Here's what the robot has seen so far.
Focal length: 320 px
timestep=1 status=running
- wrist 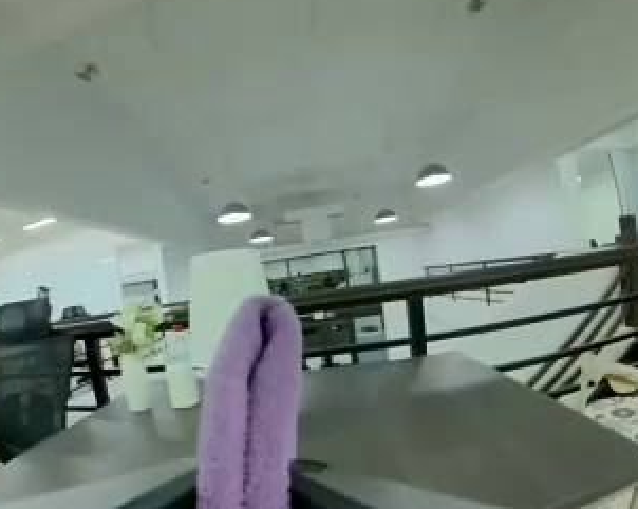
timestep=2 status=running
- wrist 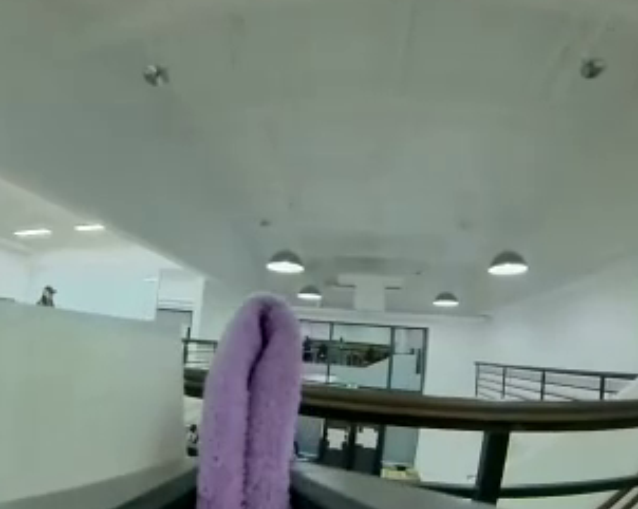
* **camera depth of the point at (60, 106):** 200 centimeters
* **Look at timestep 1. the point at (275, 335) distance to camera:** 10 centimeters
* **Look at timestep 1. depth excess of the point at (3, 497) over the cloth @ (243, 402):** 19 centimeters
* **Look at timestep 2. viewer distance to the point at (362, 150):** 369 centimeters
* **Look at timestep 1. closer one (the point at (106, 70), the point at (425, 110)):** the point at (106, 70)
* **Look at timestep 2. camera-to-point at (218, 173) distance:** 388 centimeters
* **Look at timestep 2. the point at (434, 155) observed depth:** 373 centimeters
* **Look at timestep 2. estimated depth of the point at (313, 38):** 248 centimeters
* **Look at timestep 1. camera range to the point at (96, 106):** 283 centimeters
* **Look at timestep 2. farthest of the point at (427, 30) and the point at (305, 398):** the point at (427, 30)
